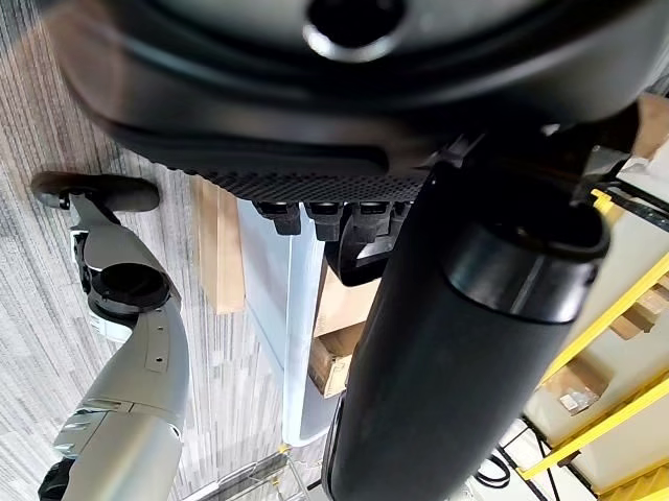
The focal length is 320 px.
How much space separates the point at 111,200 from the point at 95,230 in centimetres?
15.1

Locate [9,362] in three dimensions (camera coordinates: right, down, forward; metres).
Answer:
(-0.726, 0.207, 0.664)

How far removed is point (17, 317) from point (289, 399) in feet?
2.006

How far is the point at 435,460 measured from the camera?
6.9 centimetres

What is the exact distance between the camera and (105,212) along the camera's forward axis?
0.491 metres

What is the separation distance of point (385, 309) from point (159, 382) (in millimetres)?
313

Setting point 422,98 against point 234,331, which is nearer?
point 422,98

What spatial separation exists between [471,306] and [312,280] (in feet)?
0.761

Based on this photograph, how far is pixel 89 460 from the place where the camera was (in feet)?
0.756

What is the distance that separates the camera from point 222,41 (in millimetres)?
38

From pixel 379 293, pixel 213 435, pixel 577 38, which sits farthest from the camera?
pixel 213 435

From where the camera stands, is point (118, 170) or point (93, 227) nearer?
point (93, 227)

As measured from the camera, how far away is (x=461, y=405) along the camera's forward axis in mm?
60

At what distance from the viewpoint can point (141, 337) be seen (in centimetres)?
33.1

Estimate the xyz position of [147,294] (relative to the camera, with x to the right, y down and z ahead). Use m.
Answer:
(-0.235, 0.034, 0.369)

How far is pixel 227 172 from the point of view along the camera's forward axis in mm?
64

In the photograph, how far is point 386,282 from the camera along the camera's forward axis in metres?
0.065

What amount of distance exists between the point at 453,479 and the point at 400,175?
0.222 feet

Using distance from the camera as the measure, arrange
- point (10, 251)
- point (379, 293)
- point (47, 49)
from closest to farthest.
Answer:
1. point (379, 293)
2. point (47, 49)
3. point (10, 251)

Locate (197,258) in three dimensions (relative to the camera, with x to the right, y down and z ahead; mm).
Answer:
(-357, -16, 739)

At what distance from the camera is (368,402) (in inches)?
2.72

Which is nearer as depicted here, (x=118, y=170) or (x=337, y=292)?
(x=337, y=292)

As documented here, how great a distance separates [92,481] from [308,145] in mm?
298
